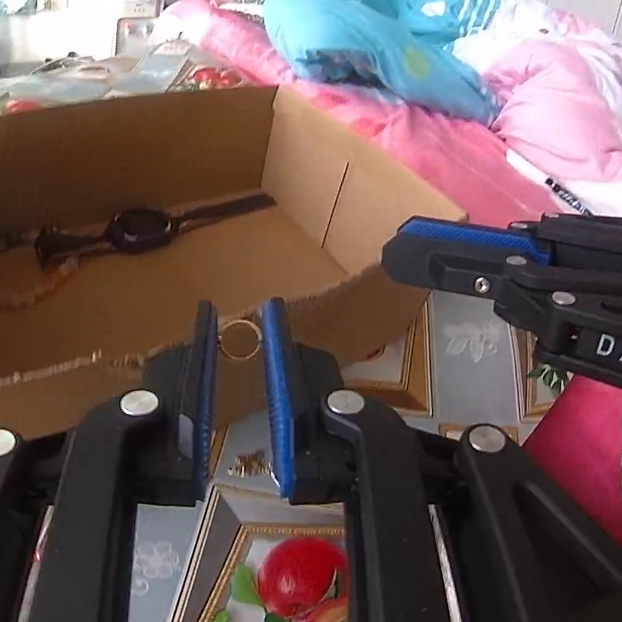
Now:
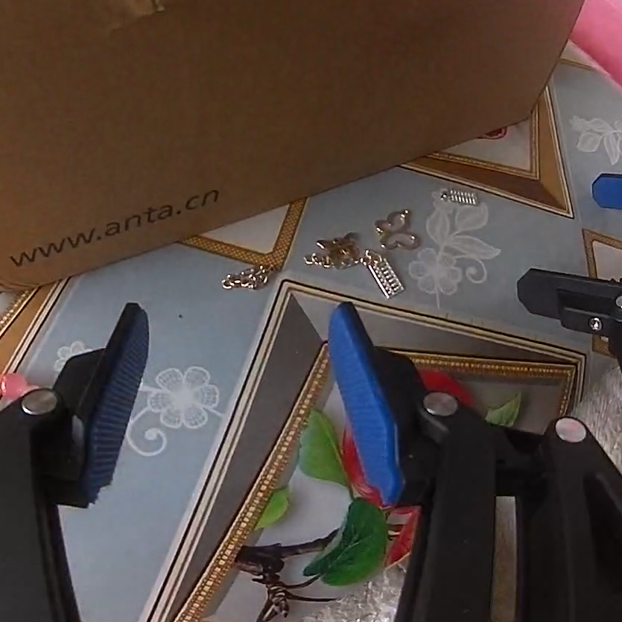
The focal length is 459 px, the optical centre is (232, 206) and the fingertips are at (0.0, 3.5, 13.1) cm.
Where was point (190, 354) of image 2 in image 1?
[158, 534]
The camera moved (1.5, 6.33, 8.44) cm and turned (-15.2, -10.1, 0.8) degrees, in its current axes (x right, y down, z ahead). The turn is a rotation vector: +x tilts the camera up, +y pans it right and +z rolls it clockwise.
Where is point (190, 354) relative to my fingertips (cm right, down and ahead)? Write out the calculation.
Same point in image 1: (158, 534)
Lens distortion: too large to triangulate
Estimated depth ≈ 14.5 cm
Right of the camera ≈ -1.4 cm
Down from the camera ≈ 4.9 cm
From the fingertips = (right, down, depth) - fingertips = (-1.4, 4.9, 14.5) - (0.0, 3.5, 13.1) = (-1.4, 1.4, 1.4) cm
If I closed now, would that point be between the fingertips? maybe
